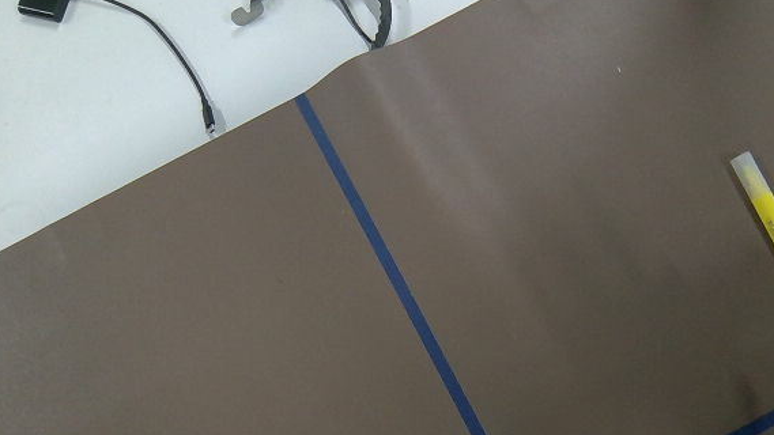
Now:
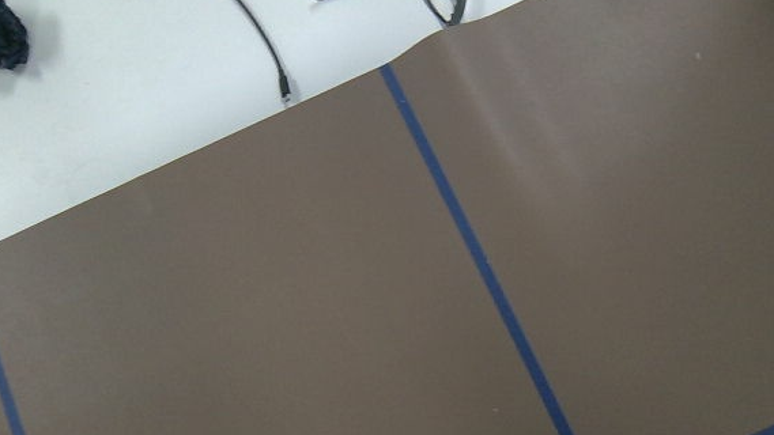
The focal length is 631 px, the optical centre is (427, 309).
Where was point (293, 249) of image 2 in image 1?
[211, 289]
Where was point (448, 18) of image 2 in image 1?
[373, 38]
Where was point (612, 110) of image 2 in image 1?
[532, 130]
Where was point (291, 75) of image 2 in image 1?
[216, 105]
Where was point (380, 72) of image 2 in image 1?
[296, 103]
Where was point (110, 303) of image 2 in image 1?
[27, 354]
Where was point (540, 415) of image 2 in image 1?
out of view
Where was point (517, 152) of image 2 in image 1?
[437, 178]
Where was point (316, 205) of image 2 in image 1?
[233, 243]
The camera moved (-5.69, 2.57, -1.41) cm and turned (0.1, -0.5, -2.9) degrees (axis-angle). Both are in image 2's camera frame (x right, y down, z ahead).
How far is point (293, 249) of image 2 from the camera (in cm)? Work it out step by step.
Match in image 1: (211, 289)
Lens distortion: small
Without the rotation = (211, 289) rotated by (-0.1, 0.5, 2.9) degrees = (218, 279)
Parallax in x = 218 - 293 = -75 px
Pixels from centre = 218 - 427 = -209 px
Depth = (focal length × move right - pixels from centre × move ahead) / parallax = (631 × (-5.69) - (-209) × (-1.41)) / (-75) = (-3590.39 - 294.69) / (-75) = -3885.08 / (-75) = 51.8 cm
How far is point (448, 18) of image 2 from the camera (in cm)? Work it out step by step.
Match in image 1: (373, 38)
Lens distortion: small
Without the rotation = (373, 38) rotated by (-0.1, 0.5, 2.9) degrees = (392, 37)
Parallax in x = 392 - 448 = -56 px
Pixels from centre = 392 - 427 = -35 px
Depth = (focal length × move right - pixels from centre × move ahead) / parallax = (631 × (-5.69) - (-35) × (-1.41)) / (-56) = (-3590.39 - 49.35) / (-56) = -3639.74 / (-56) = 65.0 cm
